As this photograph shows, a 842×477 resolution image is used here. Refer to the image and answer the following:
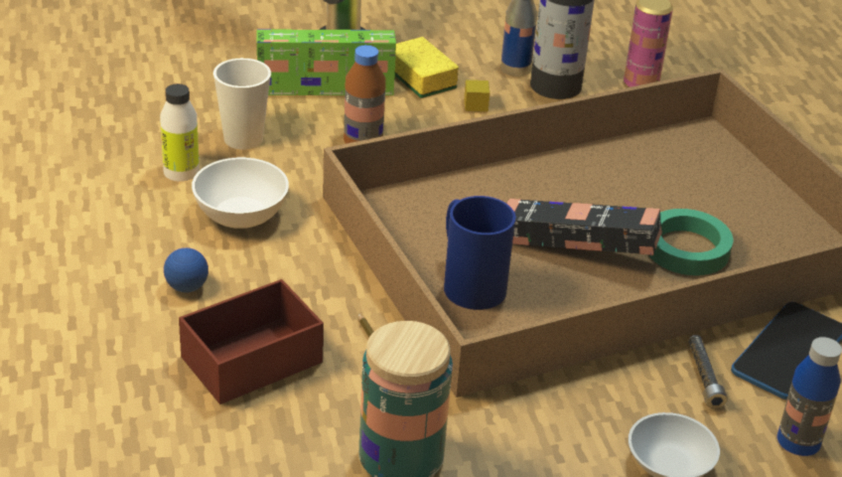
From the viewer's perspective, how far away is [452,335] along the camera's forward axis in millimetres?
1559

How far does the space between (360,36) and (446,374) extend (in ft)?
2.475

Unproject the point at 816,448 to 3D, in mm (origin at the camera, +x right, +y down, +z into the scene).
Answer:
(420, 223, 1544)

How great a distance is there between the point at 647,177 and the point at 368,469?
2.187 ft

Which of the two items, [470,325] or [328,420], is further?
[470,325]

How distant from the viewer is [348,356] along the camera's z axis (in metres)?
1.631

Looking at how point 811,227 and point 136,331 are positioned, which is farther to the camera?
point 811,227

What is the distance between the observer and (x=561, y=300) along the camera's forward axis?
1726 mm

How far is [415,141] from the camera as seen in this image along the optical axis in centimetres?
187.4

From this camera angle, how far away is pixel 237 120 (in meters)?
1.915

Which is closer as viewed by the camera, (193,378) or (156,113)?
(193,378)

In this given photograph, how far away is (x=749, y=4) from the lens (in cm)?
236.6

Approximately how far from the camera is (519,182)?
1.918 m

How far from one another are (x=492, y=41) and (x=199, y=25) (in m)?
0.448

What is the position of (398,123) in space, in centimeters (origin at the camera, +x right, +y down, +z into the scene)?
(-3.1, -15.9, 202.1)

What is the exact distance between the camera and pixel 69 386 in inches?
61.72

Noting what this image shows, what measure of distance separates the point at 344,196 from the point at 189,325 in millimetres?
296

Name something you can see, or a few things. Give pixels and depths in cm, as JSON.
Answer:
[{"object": "bowl", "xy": [673, 445], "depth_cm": 154.1}, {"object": "bin", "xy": [247, 332], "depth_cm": 164.9}]
